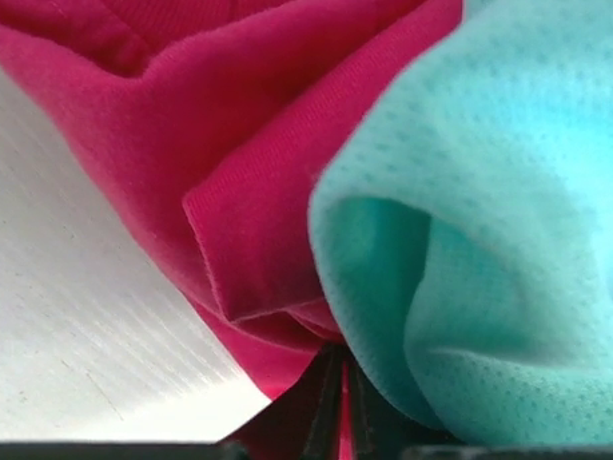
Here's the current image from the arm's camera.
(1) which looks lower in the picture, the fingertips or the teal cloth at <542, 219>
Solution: The fingertips
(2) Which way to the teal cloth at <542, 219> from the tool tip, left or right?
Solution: Right
